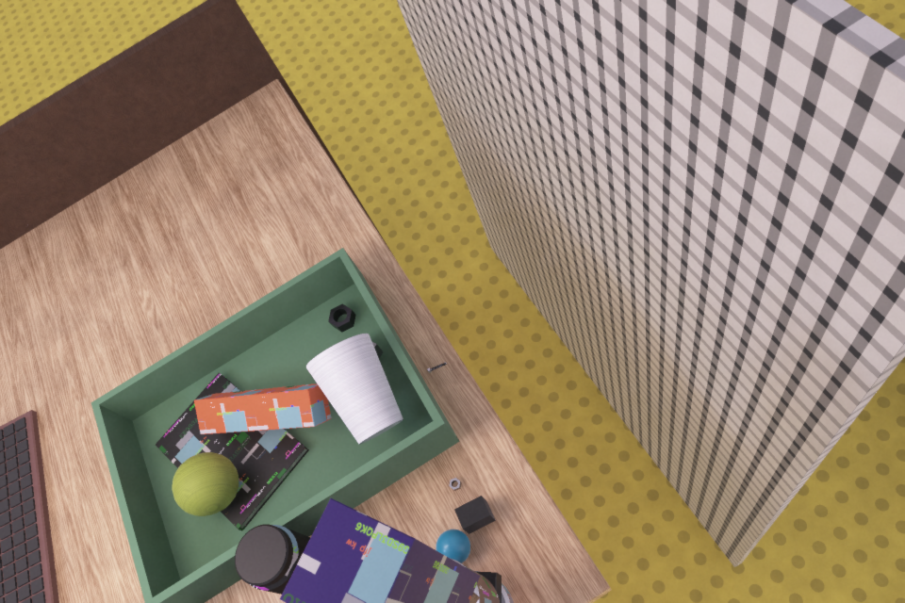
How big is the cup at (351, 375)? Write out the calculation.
True span ≈ 11.6 cm
Opposite edges: (334, 345), (383, 431)
Span in the image = √((383 - 334)² + (431 - 345)²) = 99 px
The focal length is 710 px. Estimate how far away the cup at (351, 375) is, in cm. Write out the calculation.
Depth = focal length · true span / span in the image = 710 · 11.6 / 99 = 83.2 cm
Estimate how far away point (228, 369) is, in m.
1.02
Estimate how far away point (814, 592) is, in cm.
149.9
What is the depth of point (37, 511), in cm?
98.2
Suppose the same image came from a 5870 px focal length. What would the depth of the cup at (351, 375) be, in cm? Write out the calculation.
Depth = focal length · true span / span in the image = 5870 · 11.6 / 99 = 687.8 cm
